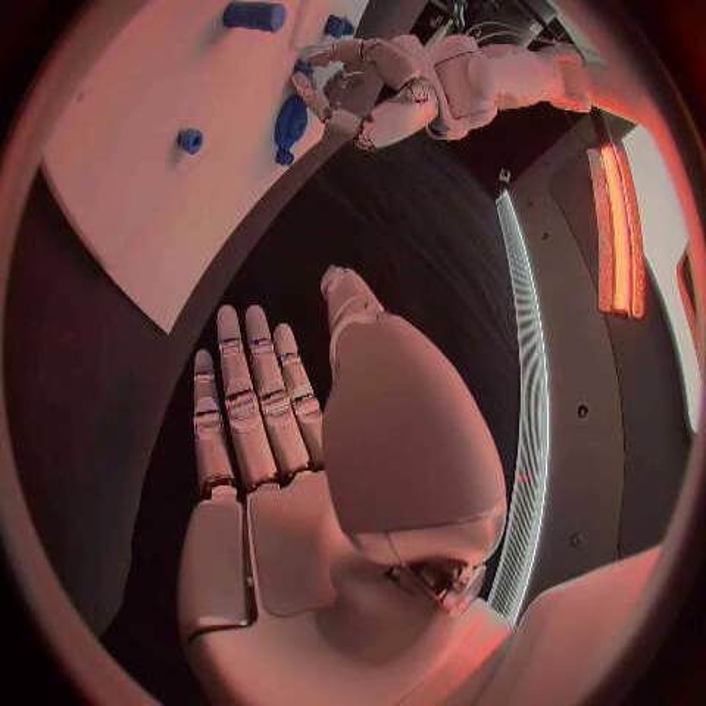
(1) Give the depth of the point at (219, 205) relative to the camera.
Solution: 16.2 cm
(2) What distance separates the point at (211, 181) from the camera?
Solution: 13.0 cm
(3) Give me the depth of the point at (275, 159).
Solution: 20.7 cm
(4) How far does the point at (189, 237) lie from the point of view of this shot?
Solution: 14.1 cm
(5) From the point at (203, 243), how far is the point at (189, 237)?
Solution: 2.7 cm
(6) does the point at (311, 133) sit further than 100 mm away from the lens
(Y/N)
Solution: Y
